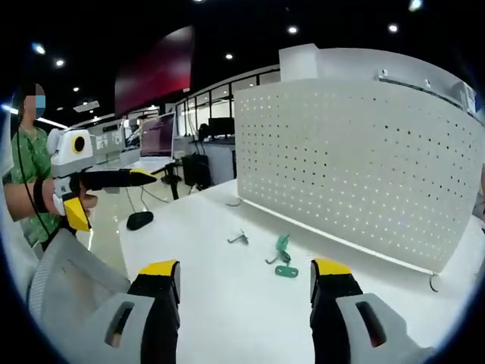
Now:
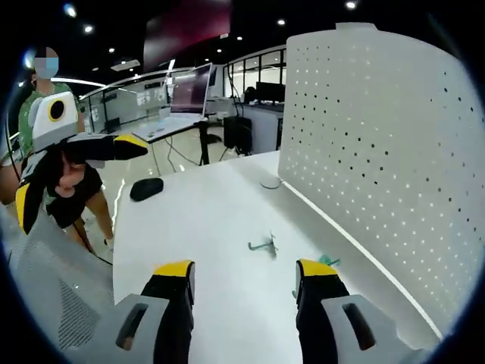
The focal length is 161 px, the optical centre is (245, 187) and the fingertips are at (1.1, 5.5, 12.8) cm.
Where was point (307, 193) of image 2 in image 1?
[264, 204]
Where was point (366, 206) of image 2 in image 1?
[318, 203]
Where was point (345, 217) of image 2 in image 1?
[304, 215]
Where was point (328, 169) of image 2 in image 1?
[279, 183]
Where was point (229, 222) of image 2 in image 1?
[210, 232]
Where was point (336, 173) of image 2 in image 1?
[287, 185]
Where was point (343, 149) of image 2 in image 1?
[290, 166]
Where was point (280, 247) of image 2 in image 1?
[251, 243]
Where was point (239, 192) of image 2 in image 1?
[212, 212]
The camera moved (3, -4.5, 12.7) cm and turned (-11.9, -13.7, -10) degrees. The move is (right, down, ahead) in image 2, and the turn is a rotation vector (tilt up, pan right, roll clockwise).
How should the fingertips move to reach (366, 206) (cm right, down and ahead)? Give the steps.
Same point in image 1: (318, 203)
Lens distortion: too large to triangulate
Depth ≈ 21.2 cm
Right of the camera ≈ 20.4 cm
Down from the camera ≈ 3.2 cm
From the fingertips = (right, down, depth) − fingertips = (20.4, 3.2, 21.2) − (1.1, 5.5, 12.8) = (19.3, -2.3, 8.4) cm
Between the fingers? no
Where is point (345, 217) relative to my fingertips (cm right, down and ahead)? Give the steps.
Same point in image 1: (304, 215)
Lens distortion: too large to triangulate
Depth ≈ 25.7 cm
Right of the camera ≈ 19.0 cm
Down from the camera ≈ 5.6 cm
From the fingertips = (right, down, depth) − fingertips = (19.0, 5.6, 25.7) − (1.1, 5.5, 12.8) = (17.9, 0.1, 12.9) cm
Between the fingers? no
